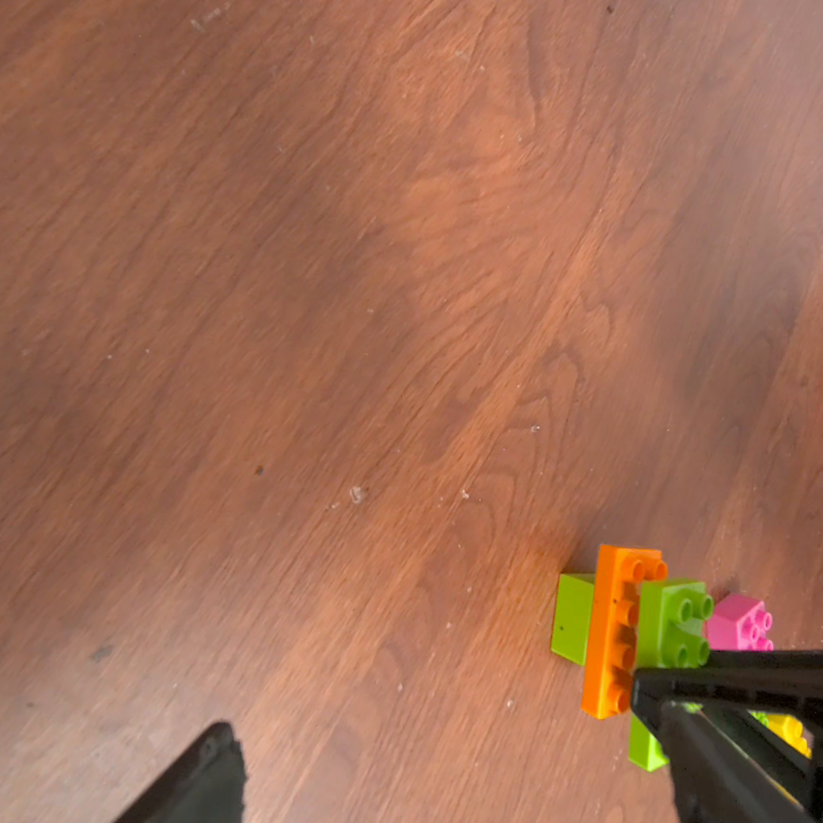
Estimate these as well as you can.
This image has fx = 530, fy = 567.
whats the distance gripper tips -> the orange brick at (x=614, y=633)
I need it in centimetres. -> 13.6
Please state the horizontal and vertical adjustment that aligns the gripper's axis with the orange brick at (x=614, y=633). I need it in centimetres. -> right by 6.2, then down by 7.6
